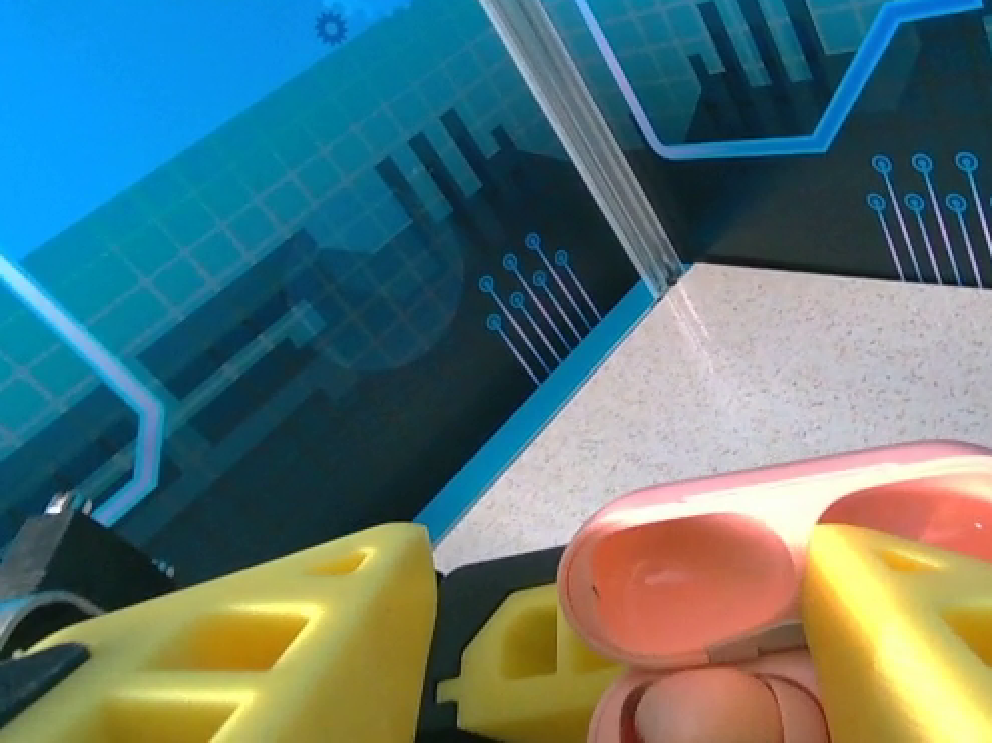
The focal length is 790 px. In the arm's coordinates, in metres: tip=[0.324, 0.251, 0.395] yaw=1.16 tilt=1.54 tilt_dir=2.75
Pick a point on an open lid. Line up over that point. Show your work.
Open lid: pixel (806, 553)
Going straight down, the gripper lands at: (635, 584)
Gap right in the image: about 0.021 m
Gap up in the image: about 0.000 m
Image right, in the arm's axes = (cos(yaw), sin(yaw)) = (cos(1.16), sin(1.16)) = (0.399, 0.917)
Image up, in the arm's axes = (-sin(yaw), cos(yaw)) = (-0.917, 0.399)
Move = gap right * image right + gap up * image up = 0.021 * (0.399, 0.917) + 0.000 * (-0.917, 0.399) = (0.008, 0.019) m
Target = tip + move = (0.324, 0.251) + (0.008, 0.019) = (0.332, 0.270) m
Distance to move = sqrt(0.008^2 + 0.019^2) = 0.021 m
Lined up before moving (within 0.02 m)? 0.021 >= 0.02, so no
